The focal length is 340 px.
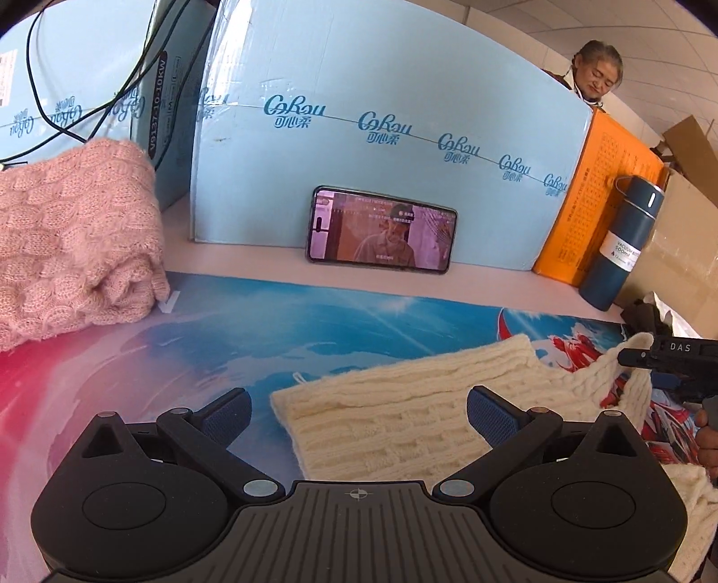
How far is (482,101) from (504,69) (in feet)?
0.166

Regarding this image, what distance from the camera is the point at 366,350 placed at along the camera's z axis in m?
0.232

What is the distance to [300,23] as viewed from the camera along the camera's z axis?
20.4cm

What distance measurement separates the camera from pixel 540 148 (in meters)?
0.341

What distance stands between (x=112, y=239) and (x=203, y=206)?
136 mm

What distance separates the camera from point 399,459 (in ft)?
0.488

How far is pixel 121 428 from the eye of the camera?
0.235ft

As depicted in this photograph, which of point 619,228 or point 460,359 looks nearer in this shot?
point 460,359

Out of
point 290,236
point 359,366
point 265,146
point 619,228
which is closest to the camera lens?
point 359,366

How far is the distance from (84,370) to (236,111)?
0.234m

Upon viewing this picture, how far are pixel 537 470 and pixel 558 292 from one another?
1.514 ft

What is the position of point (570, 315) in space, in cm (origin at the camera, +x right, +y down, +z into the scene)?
(27.5, 0.9, 37.7)

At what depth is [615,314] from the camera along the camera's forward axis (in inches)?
17.53

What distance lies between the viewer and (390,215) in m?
0.329

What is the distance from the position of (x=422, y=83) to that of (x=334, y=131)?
100 mm

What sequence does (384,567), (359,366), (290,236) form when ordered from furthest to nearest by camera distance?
(290,236) → (359,366) → (384,567)

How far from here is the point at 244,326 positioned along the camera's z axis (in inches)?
8.70

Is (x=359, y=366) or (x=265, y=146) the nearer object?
(x=359, y=366)

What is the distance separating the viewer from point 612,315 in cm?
43.8

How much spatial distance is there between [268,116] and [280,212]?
0.095m

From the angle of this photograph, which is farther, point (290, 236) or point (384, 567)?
point (290, 236)

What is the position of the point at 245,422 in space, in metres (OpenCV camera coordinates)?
(-0.045, 0.045, 0.122)

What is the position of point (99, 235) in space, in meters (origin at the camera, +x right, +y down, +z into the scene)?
(-0.164, -0.046, 0.160)
